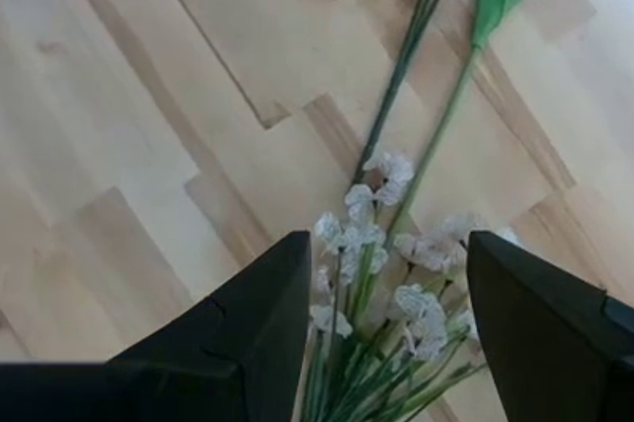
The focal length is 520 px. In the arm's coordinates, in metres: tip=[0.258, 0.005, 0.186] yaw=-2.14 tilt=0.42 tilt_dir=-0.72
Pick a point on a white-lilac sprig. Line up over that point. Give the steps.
White-lilac sprig: pixel (380, 254)
Spot straight below the gripper: (350, 218)
Error right in the image: about 0.018 m
Error up in the image: about -0.021 m
Image right, in the arm's axes = (cos(yaw), sin(yaw)) = (cos(-2.14), sin(-2.14)) = (-0.539, -0.842)
Image up, in the arm's axes = (-sin(yaw), cos(yaw)) = (0.842, -0.539)
Move = error right * image right + error up * image up = 0.018 * (-0.539, -0.842) + (-0.021) * (0.842, -0.539) = (-0.027, -0.004) m
Goal = tip + move = (0.258, 0.005) + (-0.027, -0.004) = (0.231, 0.001) m
Distance to move = sqrt((-0.027)^2 + (-0.004)^2) = 0.027 m
Lined up to begin with (within 0.02 m)? 0.027 >= 0.02, so no
